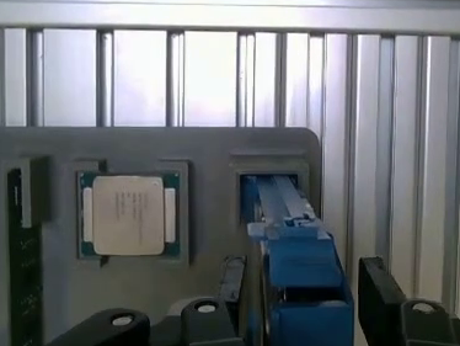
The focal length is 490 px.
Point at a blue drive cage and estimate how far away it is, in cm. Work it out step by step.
Location: (308, 296)
Opposite edges: (264, 293), (346, 281)
Apparent span = sqrt((346 - 264)**2 + (293 - 281)**2) = 83 px
Actual span ~ 2.0 cm
Distance = focal length * actual span / apparent span = 490 * 2.0 / 83 = 11.8 cm
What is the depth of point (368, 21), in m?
0.271
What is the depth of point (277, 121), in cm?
27.2
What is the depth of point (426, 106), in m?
0.275
